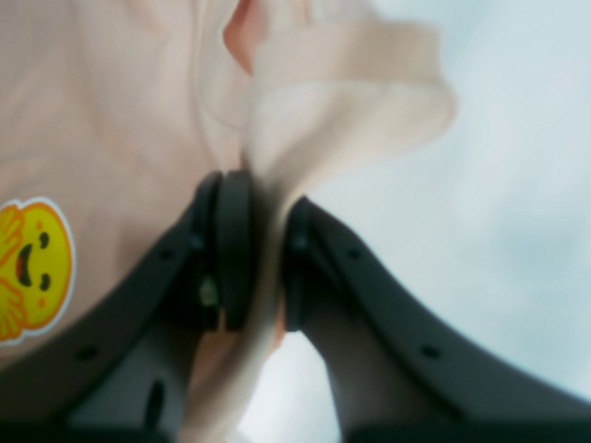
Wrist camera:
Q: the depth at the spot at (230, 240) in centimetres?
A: 9.0 centimeters.
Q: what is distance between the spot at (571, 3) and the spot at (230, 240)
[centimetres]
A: 23.1 centimeters.
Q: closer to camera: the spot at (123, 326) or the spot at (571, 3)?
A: The spot at (123, 326).
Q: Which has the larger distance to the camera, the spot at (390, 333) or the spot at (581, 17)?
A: The spot at (581, 17).
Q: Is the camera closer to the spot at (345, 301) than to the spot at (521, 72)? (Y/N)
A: Y.
